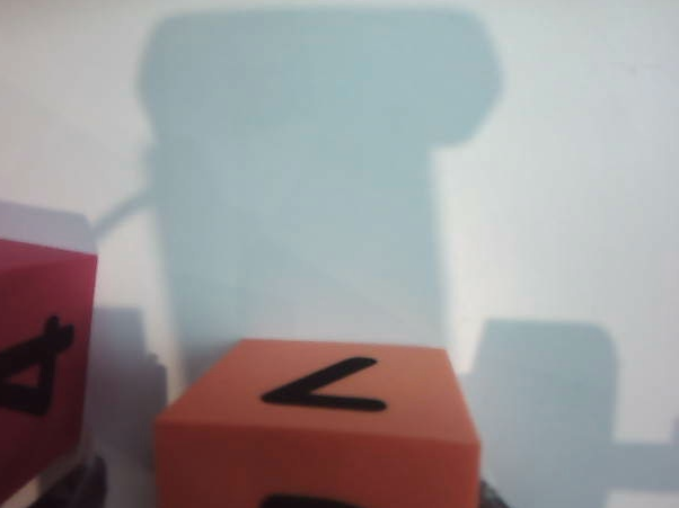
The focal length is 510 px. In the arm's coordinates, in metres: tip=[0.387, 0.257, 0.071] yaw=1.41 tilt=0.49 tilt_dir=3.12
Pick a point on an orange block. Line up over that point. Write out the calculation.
Orange block: pixel (318, 439)
Spot straight below the gripper: (276, 466)
Offset right in the image ≈ 0.010 m
Offset up in the image ≈ 0.015 m
Image right, in the arm's axes = (cos(yaw), sin(yaw)) = (cos(1.41), sin(1.41)) = (0.160, 0.987)
Image up, in the arm's axes = (-sin(yaw), cos(yaw)) = (-0.987, 0.160)
Move = offset right · image right + offset up · image up = 0.010 · (0.160, 0.987) + 0.015 · (-0.987, 0.160) = (-0.013, 0.012) m
New position = tip + move = (0.387, 0.257) + (-0.013, 0.012) = (0.374, 0.269) m
Length of the move = √((-0.013)² + 0.012²) = 0.018 m
Lined up to begin with (within 0.02 m)? 0.018 < 0.02, so yes
